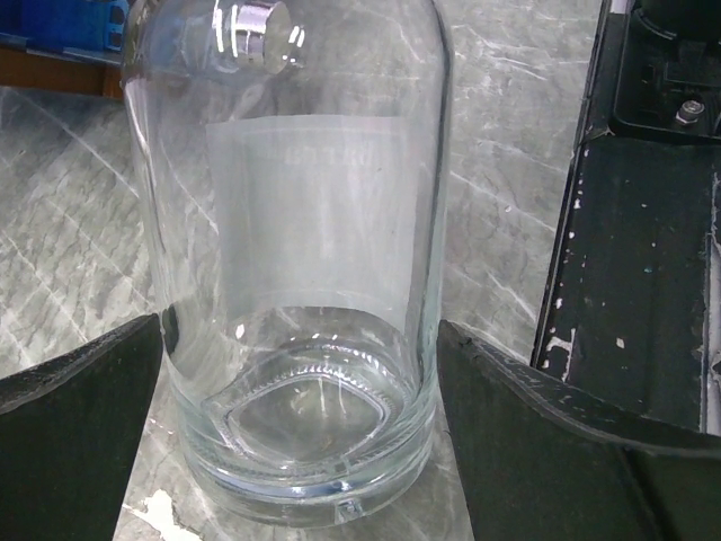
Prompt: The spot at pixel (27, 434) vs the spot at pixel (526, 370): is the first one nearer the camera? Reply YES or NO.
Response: YES.

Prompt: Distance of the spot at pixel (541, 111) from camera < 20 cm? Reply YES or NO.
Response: NO.

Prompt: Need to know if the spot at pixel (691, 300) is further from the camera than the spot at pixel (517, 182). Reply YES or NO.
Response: NO.

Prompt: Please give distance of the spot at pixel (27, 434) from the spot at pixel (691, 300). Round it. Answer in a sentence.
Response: My estimate is 26 cm.

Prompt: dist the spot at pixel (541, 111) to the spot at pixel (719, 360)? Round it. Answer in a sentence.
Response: It comes to 17 cm.

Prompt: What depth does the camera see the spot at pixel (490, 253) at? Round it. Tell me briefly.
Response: 25 cm from the camera.

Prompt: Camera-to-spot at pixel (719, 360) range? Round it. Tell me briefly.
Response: Close to 21 cm.

